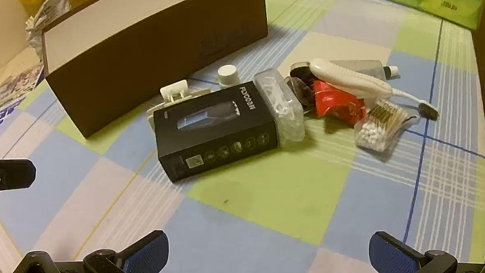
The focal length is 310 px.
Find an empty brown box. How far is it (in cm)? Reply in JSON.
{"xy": [154, 57], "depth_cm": 39.1}
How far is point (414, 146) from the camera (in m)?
0.335
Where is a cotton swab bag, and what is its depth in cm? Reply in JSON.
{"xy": [380, 127], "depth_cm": 32.0}
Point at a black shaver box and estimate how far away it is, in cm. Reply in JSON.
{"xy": [220, 131], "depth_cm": 31.4}
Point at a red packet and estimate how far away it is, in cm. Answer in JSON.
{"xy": [335, 104], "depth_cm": 33.8}
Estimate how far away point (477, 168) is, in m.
0.306
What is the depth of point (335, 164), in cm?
33.1
